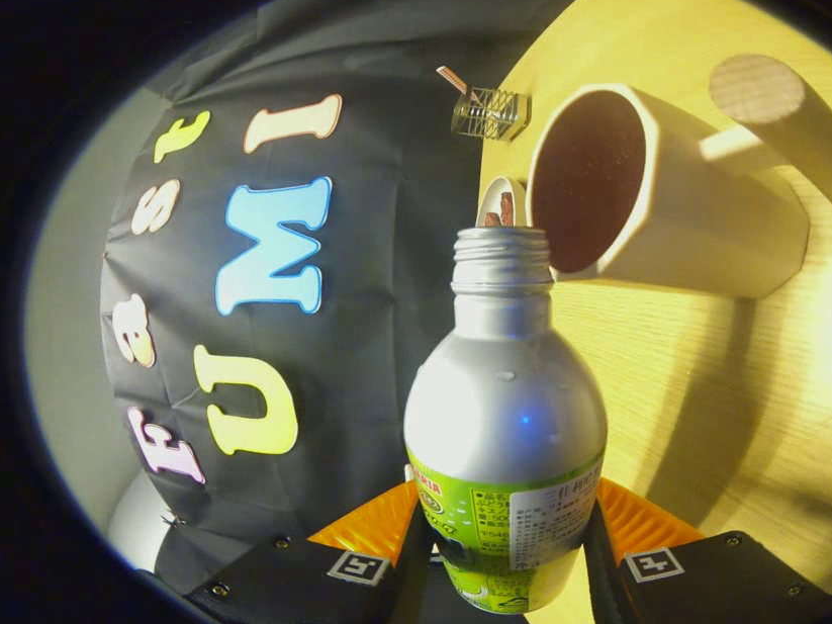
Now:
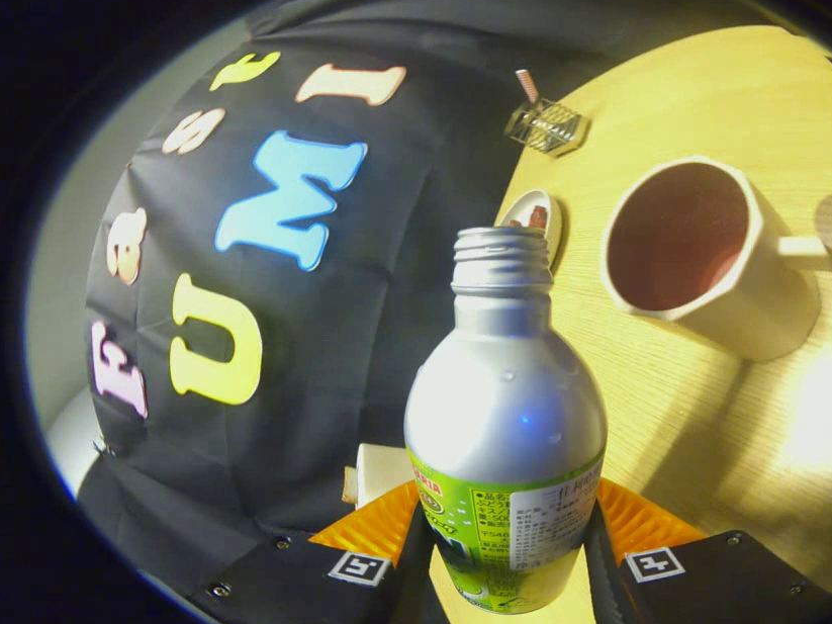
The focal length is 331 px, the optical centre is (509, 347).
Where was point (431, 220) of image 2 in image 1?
[416, 234]
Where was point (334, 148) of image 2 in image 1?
[298, 189]
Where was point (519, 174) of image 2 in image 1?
[484, 167]
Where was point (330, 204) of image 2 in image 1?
[313, 245]
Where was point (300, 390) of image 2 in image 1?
[339, 425]
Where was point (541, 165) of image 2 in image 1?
[500, 152]
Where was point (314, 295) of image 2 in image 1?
[326, 335]
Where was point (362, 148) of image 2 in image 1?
[326, 182]
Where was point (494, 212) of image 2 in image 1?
[475, 211]
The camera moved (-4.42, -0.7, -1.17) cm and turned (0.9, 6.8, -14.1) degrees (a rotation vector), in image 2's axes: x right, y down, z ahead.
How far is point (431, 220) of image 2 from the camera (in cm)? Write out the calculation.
Match in image 1: (416, 234)
Lens distortion: too large to triangulate
Estimated depth ~ 67.8 cm
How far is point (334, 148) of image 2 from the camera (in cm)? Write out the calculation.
Match in image 1: (298, 189)
Lens distortion: too large to triangulate
Estimated depth ~ 54.9 cm
